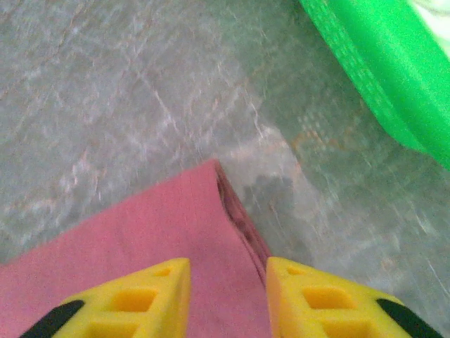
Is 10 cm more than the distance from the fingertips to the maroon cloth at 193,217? yes
